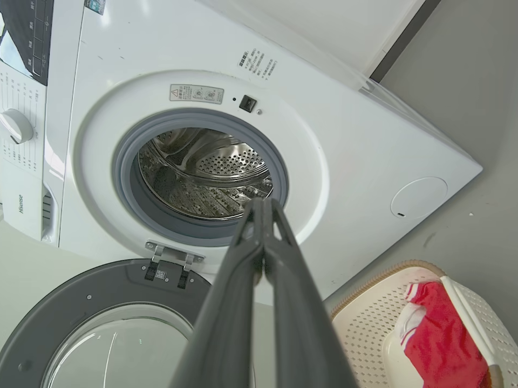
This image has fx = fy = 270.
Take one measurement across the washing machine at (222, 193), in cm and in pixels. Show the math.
Real size ~ 90.7 cm
Opposite edges: (2, 192), (451, 195)
Size in pixels = sqrt((451 - 2)**2 + (195 - 192)**2) = 449 px
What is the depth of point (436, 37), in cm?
76.5
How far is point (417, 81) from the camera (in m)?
0.782
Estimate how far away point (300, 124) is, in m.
0.442
